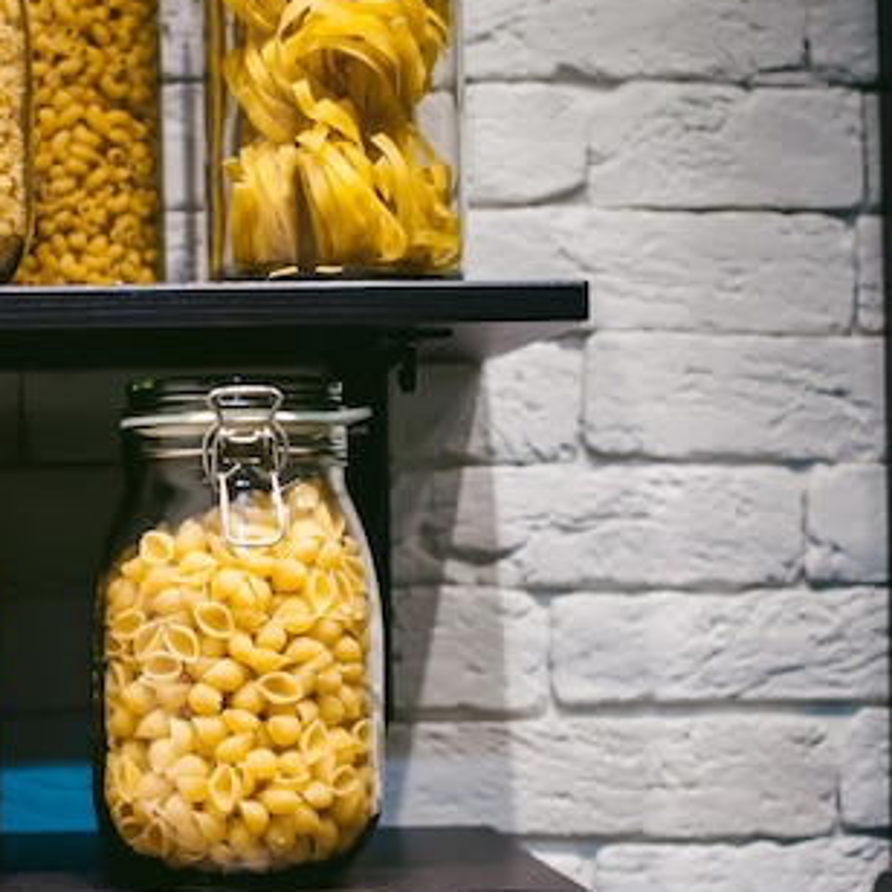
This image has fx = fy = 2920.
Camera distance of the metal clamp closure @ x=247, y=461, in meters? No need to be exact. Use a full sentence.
In camera coordinates, the metal clamp closure @ x=247, y=461 has a depth of 1.24 meters.

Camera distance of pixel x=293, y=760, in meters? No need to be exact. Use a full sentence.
In camera coordinates, pixel x=293, y=760 has a depth of 1.20 meters.

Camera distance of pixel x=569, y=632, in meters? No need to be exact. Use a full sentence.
In camera coordinates, pixel x=569, y=632 has a depth of 1.44 meters.

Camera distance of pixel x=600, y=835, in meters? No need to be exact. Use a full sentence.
In camera coordinates, pixel x=600, y=835 has a depth of 1.44 meters.

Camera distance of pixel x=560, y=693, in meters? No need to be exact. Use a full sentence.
In camera coordinates, pixel x=560, y=693 has a depth of 1.44 meters.

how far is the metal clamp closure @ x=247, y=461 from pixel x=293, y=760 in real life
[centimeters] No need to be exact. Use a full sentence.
A string stretched from pixel x=293, y=760 to the metal clamp closure @ x=247, y=461 would measure 13 centimeters.

